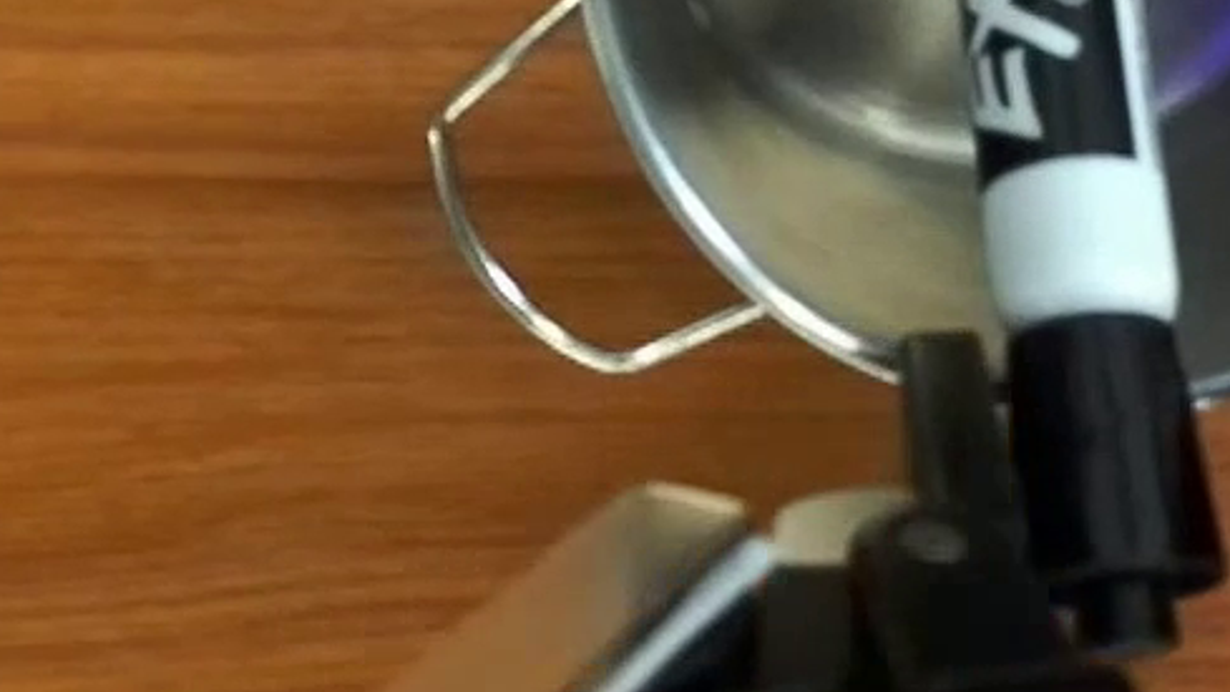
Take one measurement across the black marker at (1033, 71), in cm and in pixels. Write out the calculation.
True span ≈ 1.5 cm
Opposite edges: (968, 81), (1143, 56)
Span in pixels = √((1143 − 968)² + (81 − 56)²) = 177 px
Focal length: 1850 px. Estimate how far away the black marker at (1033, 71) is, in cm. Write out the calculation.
Distance from the camera = focal length × true span ÷ span in pixels = 1850 × 1.5 ÷ 177 = 15.7 cm
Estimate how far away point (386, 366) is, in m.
0.230
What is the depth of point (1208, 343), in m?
0.170
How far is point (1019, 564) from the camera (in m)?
0.124
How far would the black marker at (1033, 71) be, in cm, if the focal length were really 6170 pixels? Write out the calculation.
Distance from the camera = focal length × true span ÷ span in pixels = 6170 × 1.5 ÷ 177 = 52.3 cm
